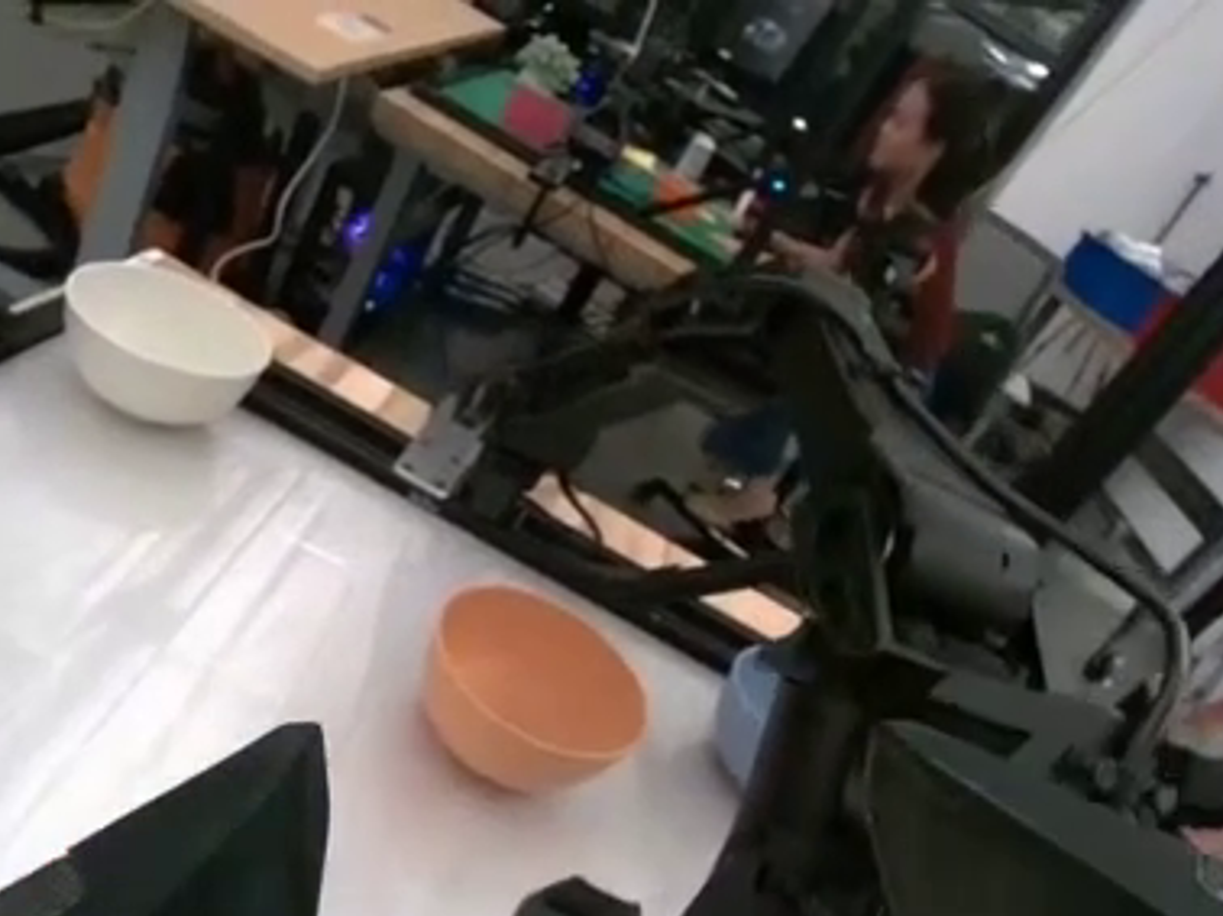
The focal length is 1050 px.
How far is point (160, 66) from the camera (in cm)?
222.7
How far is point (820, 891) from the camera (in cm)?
34.0
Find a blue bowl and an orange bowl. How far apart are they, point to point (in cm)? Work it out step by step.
Blue bowl: pixel (745, 684), depth ≈ 78.3 cm
Orange bowl: pixel (532, 691), depth ≈ 71.7 cm
Difference in the image plane ≈ 16.1 cm
Depth difference = 78.3 - 71.7 = 6.6 cm
Total distance = sqrt(difference in the image plane^2 + depth difference^2) = sqrt(16.1^2 + 6.6^2) = 17.4 cm
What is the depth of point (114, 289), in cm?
82.8
